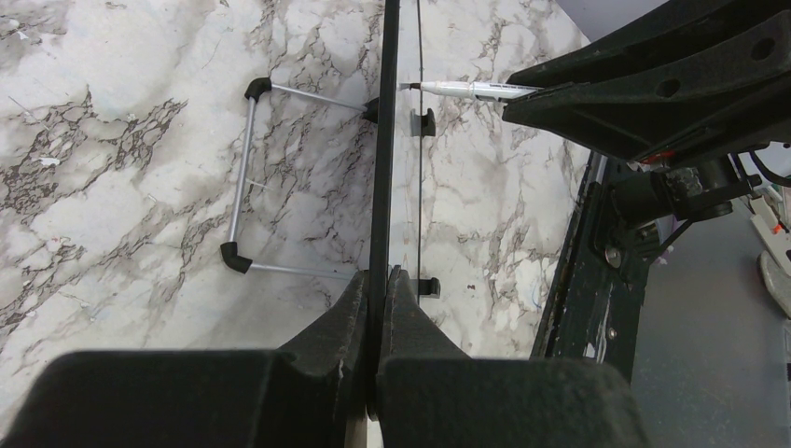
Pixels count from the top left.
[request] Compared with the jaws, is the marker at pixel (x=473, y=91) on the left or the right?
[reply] right
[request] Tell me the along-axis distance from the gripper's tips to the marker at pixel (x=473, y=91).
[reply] ~4.7 in
